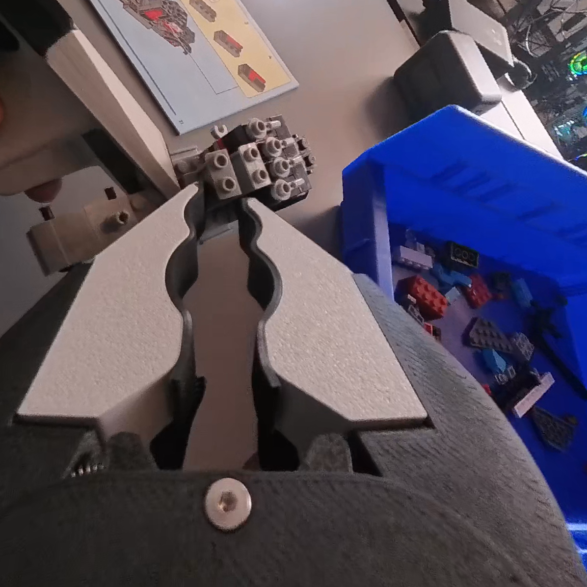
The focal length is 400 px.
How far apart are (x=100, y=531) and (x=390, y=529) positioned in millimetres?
35

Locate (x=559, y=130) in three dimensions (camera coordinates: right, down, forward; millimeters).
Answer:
(1213, -798, 1996)

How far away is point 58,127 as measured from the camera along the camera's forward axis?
0.118m

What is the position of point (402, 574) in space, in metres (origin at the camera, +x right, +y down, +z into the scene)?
(0.011, 0.031, 0.053)

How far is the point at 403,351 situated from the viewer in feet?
0.276

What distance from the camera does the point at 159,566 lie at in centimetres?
4.9

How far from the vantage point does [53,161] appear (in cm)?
14.4

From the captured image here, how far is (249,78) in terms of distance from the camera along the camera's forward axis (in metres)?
0.279

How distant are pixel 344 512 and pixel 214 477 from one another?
0.017 meters

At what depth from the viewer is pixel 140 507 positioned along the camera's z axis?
52 mm

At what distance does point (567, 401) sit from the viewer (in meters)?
0.391

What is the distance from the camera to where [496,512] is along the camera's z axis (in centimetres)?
6.5
